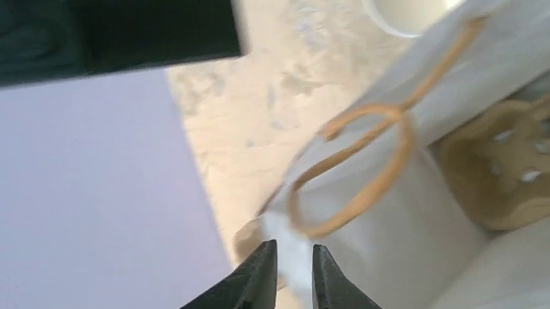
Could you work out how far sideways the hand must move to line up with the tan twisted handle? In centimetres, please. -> right: 6.1
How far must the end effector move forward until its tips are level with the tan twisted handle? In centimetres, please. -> 4.3
